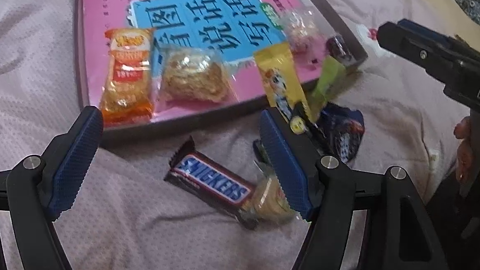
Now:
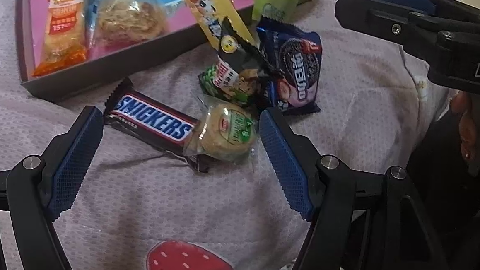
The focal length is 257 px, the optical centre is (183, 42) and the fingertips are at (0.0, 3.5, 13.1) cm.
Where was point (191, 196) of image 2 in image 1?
[237, 248]
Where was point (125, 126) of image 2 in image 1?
[187, 184]
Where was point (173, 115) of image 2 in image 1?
[232, 178]
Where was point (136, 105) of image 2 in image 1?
[199, 167]
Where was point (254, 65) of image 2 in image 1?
[317, 146]
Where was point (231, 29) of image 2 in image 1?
[303, 113]
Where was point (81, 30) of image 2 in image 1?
[147, 81]
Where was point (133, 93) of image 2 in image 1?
[197, 154]
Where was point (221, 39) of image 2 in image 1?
[290, 120]
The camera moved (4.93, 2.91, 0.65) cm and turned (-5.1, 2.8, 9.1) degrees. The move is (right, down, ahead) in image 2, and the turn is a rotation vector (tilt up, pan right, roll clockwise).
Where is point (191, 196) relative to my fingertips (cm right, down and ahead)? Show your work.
Same point in image 1: (237, 248)
Lens distortion: too large to triangulate
Depth by eye ~ 14.9 cm
Right of the camera ~ 0.5 cm
Down from the camera ~ 10.2 cm
From the fingertips = (right, down, depth) - fingertips = (0.5, 10.2, 14.9) - (0.0, 3.5, 13.1) = (0.5, 6.7, 1.8) cm
Between the fingers? no
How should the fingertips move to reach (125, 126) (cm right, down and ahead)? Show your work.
Same point in image 1: (187, 184)
Lens distortion: too large to triangulate
Depth by eye ~ 16.6 cm
Right of the camera ~ -4.0 cm
Down from the camera ~ 5.7 cm
From the fingertips = (right, down, depth) - fingertips = (-4.0, 5.7, 16.6) - (0.0, 3.5, 13.1) = (-4.0, 2.2, 3.5) cm
Between the fingers? no
